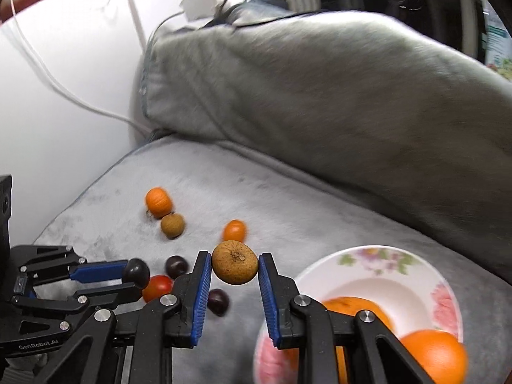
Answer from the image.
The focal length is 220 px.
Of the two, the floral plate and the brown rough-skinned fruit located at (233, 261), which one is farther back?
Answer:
floral plate
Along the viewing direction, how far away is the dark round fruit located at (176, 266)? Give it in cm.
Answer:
20.2
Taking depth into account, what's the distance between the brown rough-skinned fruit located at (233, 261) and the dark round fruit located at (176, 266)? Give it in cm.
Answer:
10.2
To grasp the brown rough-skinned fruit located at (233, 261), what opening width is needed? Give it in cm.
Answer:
2.8
